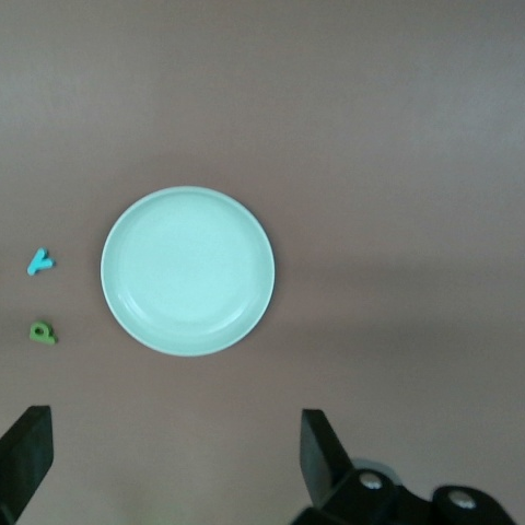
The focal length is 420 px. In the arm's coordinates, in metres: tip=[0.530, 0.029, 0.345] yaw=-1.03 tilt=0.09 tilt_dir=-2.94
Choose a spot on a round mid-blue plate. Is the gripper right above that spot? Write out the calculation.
Round mid-blue plate: at (187, 261)
Going straight down, the gripper lands at: (204, 257)
Error right in the image ≈ -0.021 m
Error up in the image ≈ -0.005 m
Image right, in the arm's axes = (cos(yaw), sin(yaw)) = (cos(-1.03), sin(-1.03)) = (0.515, -0.857)
Image up, in the arm's axes = (-sin(yaw), cos(yaw)) = (0.857, 0.515)
Move = error right × image right + error up × image up = -0.021 × (0.515, -0.857) + (-0.005) × (0.857, 0.515) = (-0.015, 0.015) m
New position = tip + move = (0.530, 0.029) + (-0.015, 0.015) = (0.515, 0.044) m
Distance to move = √((-0.015)² + 0.015²) = 0.021 m
Lined up (within 0.02 m)? 0.021 ≥ 0.02, so no
